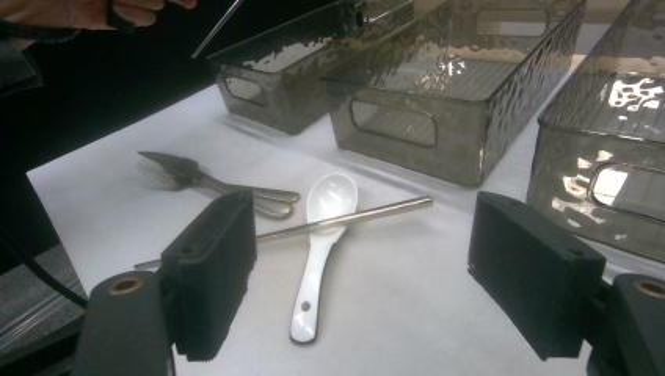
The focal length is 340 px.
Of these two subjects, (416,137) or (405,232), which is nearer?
(405,232)

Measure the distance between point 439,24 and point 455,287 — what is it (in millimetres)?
363

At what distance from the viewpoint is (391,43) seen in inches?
14.82

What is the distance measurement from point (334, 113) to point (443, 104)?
0.115 metres

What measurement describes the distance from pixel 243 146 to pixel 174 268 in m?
0.347

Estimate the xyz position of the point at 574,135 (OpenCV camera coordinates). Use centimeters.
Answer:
(13.1, -2.8, 18.2)

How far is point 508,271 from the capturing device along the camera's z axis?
0.275ft

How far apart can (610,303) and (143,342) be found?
80 millimetres

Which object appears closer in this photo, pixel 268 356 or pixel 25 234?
pixel 268 356

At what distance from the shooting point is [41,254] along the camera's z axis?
4.116 feet

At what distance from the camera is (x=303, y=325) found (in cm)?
20.0

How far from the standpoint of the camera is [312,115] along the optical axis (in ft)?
1.308

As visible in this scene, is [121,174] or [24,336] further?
[24,336]

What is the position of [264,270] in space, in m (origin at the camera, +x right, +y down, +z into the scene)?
(-0.049, 0.060, 0.249)

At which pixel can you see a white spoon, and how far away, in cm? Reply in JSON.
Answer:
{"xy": [327, 212], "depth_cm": 27.9}

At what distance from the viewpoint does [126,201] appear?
356mm

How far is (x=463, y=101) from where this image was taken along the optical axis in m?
0.227

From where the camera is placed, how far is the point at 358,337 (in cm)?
19.6
